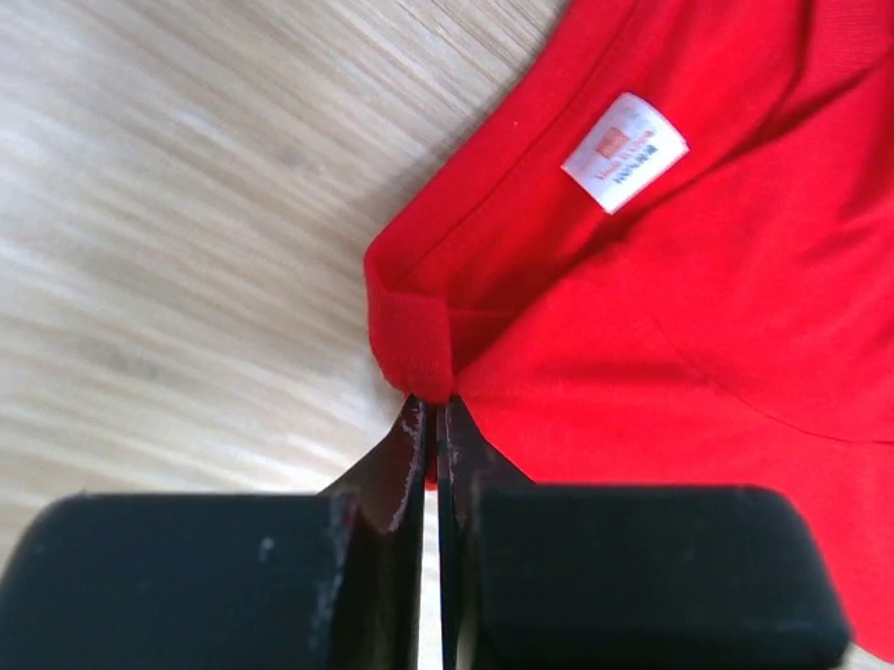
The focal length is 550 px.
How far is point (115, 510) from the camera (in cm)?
3.3
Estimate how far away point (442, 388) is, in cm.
15.7
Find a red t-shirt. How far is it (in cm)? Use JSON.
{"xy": [696, 335], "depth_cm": 18.4}
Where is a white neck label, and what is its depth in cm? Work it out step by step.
Location: (632, 145)
Edges: (595, 125), (652, 182)
Size in the image = √((652 - 595)² + (182 - 125)²) = 81 px
True size ≈ 2.1 cm
Depth = focal length · true size / size in the image = 550 · 2.1 / 81 = 14.3 cm
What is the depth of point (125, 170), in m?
0.125
